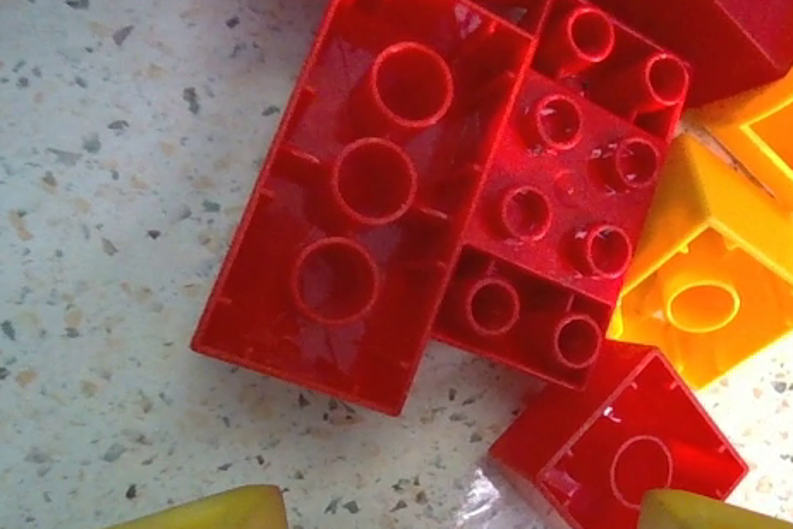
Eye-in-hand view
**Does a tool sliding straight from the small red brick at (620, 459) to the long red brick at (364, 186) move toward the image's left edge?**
Yes

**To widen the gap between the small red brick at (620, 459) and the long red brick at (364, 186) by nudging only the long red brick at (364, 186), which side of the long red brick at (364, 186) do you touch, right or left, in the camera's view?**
Right

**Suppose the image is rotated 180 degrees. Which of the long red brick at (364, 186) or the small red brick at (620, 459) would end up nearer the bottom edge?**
The long red brick

